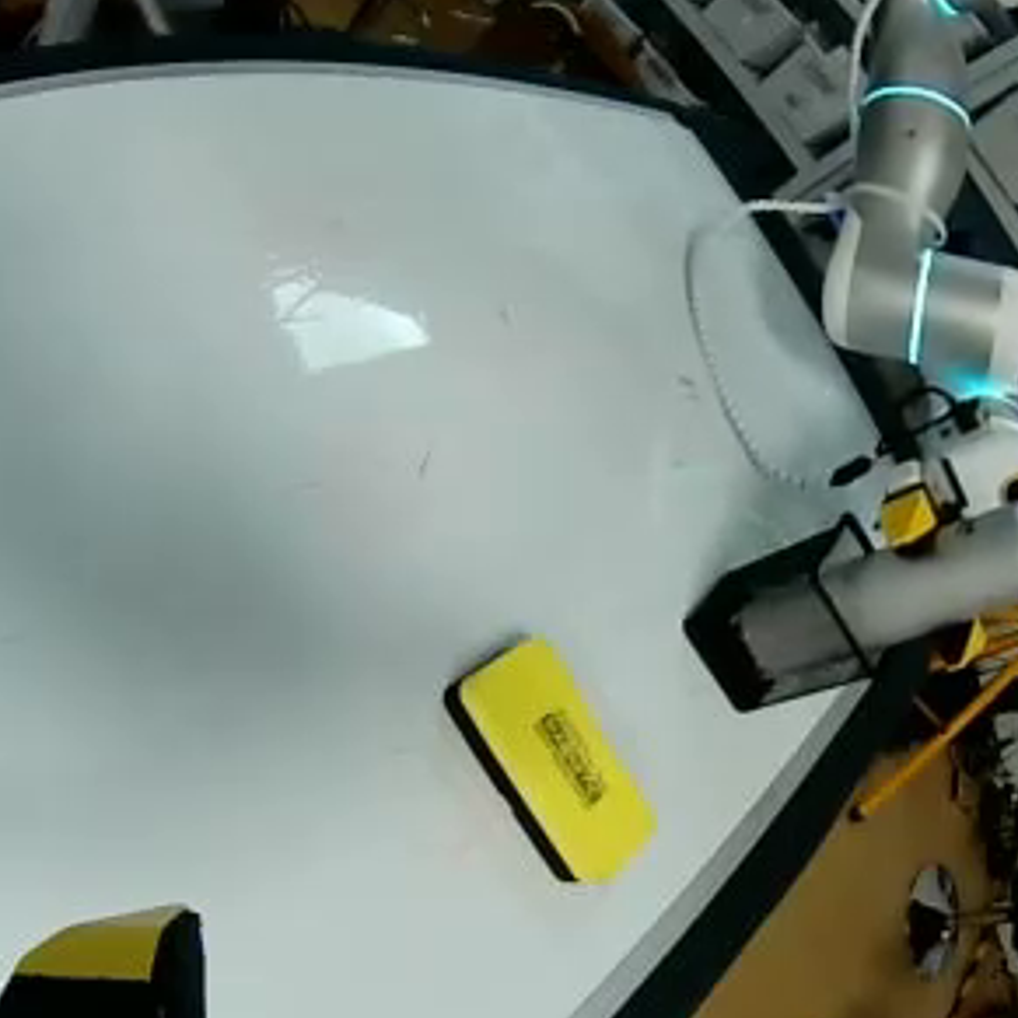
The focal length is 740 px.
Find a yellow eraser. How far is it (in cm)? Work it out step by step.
Pixel: (519, 711)
Edges: (491, 663), (621, 867)
Size in the image = √((621 − 491)² + (867 − 663)²) = 242 px
True size ≈ 10.9 cm
Depth = focal length × true size / size in the image = 740 × 10.9 / 242 = 33.3 cm
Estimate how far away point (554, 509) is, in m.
0.40
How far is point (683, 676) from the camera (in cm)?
42.3
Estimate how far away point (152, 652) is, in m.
0.24
